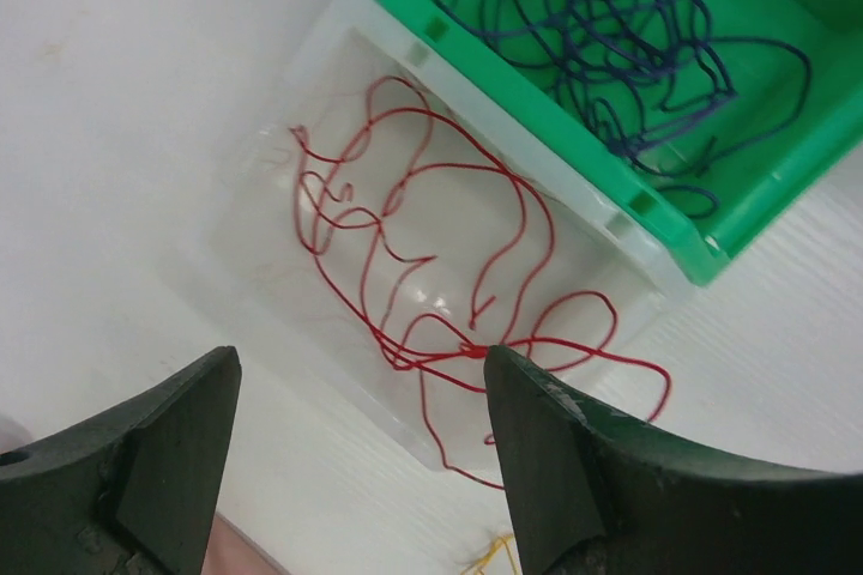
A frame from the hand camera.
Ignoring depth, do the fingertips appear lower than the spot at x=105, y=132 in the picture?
Yes.
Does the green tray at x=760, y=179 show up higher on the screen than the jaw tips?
Yes.
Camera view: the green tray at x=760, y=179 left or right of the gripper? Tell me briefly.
Right, as far as I can tell.
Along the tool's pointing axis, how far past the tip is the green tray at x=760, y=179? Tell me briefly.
I'd say 71 mm.
